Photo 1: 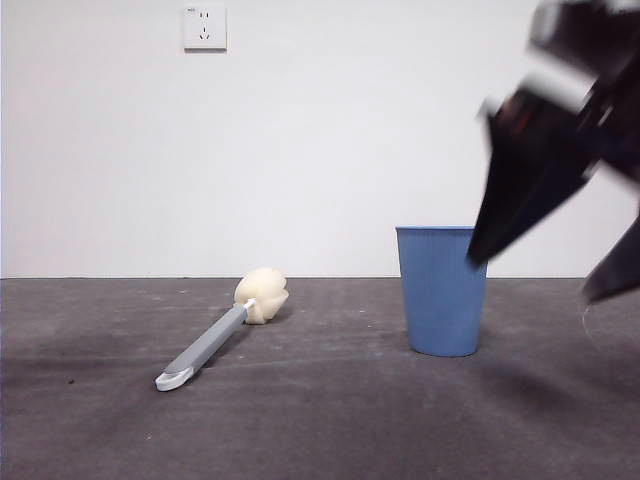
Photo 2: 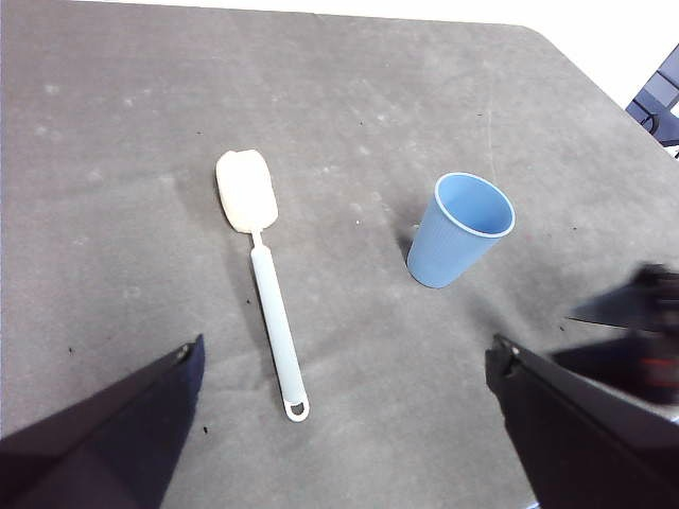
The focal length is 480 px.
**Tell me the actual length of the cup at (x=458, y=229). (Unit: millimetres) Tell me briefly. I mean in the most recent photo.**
About 124 millimetres, I think.

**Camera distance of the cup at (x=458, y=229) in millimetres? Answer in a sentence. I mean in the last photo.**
I'd say 432 millimetres.

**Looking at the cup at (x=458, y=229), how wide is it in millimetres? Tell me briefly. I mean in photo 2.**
About 71 millimetres across.

